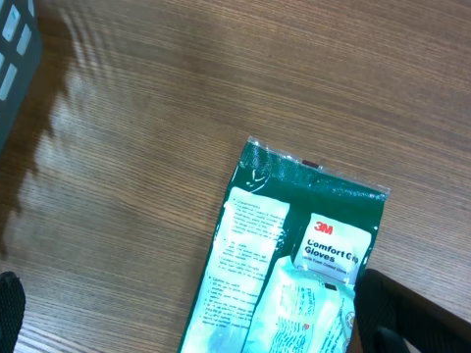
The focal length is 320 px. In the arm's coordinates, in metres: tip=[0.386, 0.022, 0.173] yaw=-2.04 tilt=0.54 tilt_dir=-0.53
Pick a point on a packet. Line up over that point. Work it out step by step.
Packet: at (299, 217)
Where the gripper would land: (181, 233)
Gap right in the image ≈ 0.101 m
Gap up in the image ≈ 0.015 m
Image right, in the arm's axes = (cos(yaw), sin(yaw)) = (cos(-2.04), sin(-2.04)) = (-0.452, -0.892)
Image up, in the arm's axes = (-sin(yaw), cos(yaw)) = (0.892, -0.452)
Move = gap right · image right + gap up · image up = 0.101 · (-0.452, -0.892) + 0.015 · (0.892, -0.452) = (-0.032, -0.097) m
Goal = tip + move = (0.386, 0.022) + (-0.032, -0.097) = (0.354, -0.075) m
Distance to move = √((-0.032)² + (-0.097)²) = 0.102 m
Lined up before moving (within 0.02 m)? 0.102 ≥ 0.02, so no
